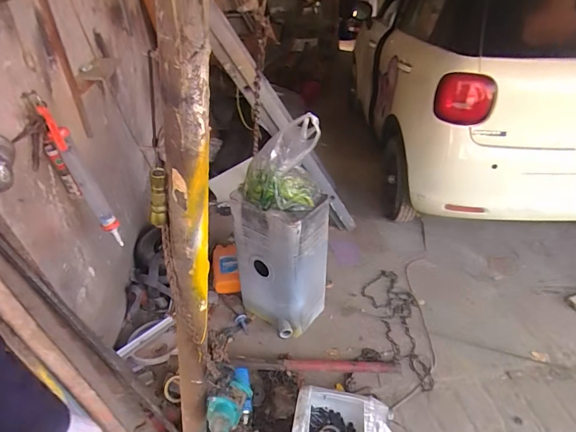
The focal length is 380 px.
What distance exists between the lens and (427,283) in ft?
6.586

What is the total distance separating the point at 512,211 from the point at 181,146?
1787 millimetres

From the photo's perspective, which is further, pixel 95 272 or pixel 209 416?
pixel 95 272

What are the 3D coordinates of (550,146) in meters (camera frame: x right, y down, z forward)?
(1.158, -0.305, 1.677)

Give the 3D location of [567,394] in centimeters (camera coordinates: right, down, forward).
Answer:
(108.6, 69.5, 148.0)

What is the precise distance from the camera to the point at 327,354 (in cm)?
166.6

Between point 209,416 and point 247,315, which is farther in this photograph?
point 247,315

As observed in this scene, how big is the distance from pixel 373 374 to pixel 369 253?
2.569ft

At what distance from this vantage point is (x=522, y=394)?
1.501 metres

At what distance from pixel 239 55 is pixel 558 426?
207.1cm

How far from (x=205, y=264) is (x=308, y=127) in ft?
2.508

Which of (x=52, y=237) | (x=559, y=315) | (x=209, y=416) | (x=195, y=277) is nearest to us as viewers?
(x=195, y=277)

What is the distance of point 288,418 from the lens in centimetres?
143.2

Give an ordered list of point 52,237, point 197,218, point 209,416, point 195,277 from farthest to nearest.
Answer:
point 52,237
point 209,416
point 195,277
point 197,218

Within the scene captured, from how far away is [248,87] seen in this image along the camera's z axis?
2028 mm

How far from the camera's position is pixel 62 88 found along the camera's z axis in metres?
1.513

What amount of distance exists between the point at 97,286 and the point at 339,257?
1.185 meters

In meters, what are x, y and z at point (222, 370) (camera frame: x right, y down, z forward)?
(-0.173, 0.408, 1.009)

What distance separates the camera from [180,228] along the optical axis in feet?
2.403

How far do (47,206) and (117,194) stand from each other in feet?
2.815

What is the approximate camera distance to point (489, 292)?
1.919 meters

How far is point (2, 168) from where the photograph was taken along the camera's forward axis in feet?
2.889

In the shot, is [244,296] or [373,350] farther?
[244,296]
